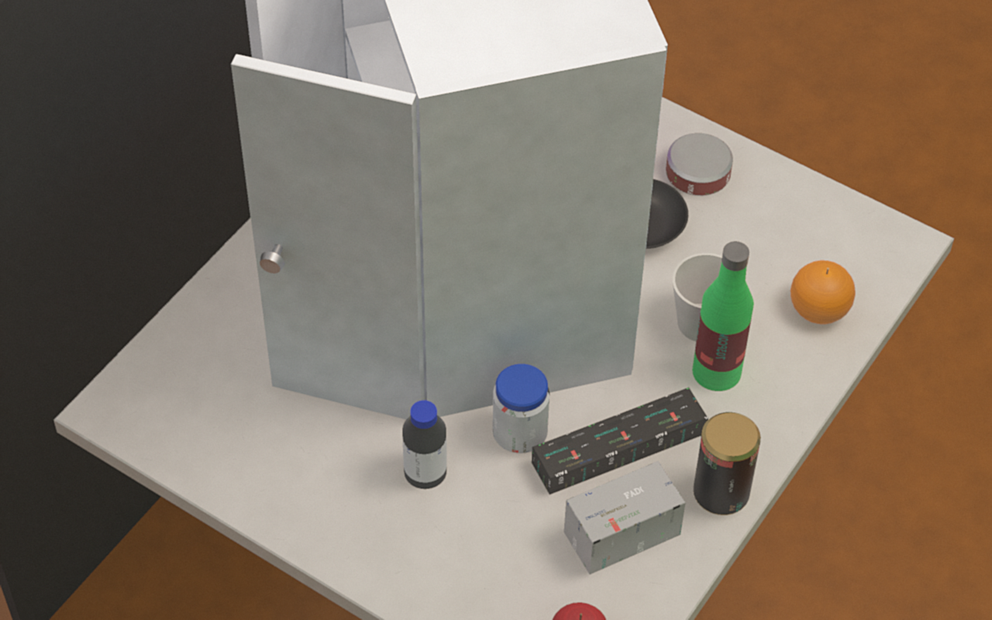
Would you say the bottle at pixel (725, 323) or point (924, 374) is farther from the camera? Format: JSON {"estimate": "point (924, 374)"}
From the camera, how far is the jar at pixel (521, 408) (meters)? Format: JSON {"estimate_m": 2.40}
Depth reading at the box at pixel (624, 517) (meters)? Format: JSON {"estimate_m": 2.34}
Would you say point (901, 599) is behind point (326, 244), depth-wise, from the camera's view? Format: JSON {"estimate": true}
